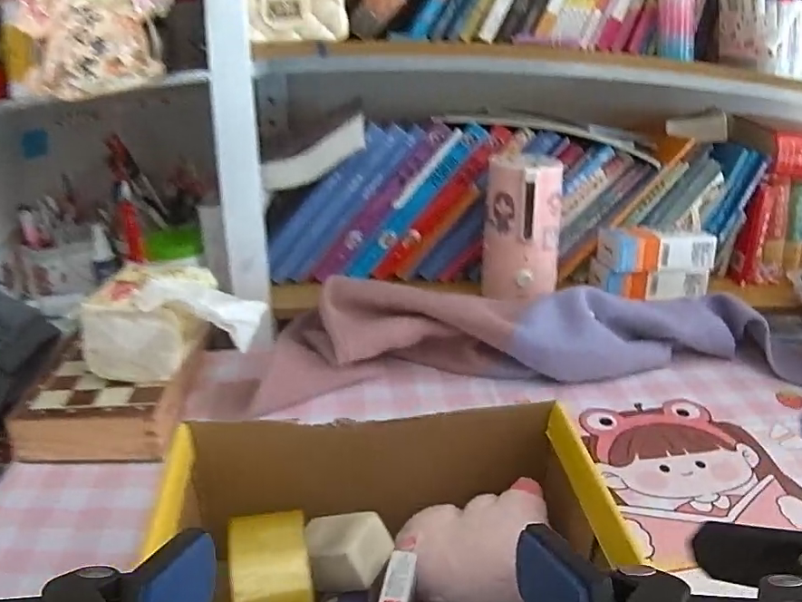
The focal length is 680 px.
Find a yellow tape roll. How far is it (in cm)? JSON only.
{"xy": [272, 595], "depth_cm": 34.2}
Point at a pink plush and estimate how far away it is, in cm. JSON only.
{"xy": [463, 549], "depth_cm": 38.6}
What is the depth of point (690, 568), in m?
0.435
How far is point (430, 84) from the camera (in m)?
0.861
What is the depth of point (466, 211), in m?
0.773
